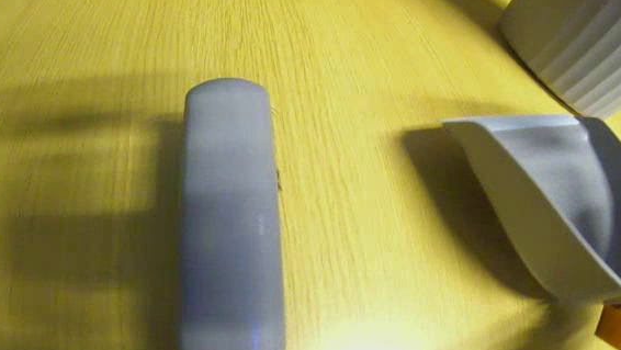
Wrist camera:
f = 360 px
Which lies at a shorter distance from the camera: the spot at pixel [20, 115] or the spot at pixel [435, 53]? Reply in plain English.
Looks like the spot at pixel [20, 115].
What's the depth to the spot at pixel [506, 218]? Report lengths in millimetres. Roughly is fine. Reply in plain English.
178 millimetres.
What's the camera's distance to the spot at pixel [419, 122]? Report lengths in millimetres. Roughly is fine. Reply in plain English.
Roughly 237 millimetres from the viewpoint.
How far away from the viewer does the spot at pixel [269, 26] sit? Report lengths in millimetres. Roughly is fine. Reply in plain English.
Approximately 253 millimetres.
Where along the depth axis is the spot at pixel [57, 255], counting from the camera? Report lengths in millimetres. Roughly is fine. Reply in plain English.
I'd estimate 137 millimetres.
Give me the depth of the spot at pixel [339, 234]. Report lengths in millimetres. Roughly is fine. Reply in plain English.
Maybe 181 millimetres.
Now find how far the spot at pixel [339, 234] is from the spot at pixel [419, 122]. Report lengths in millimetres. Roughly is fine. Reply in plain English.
Around 113 millimetres, point to point.
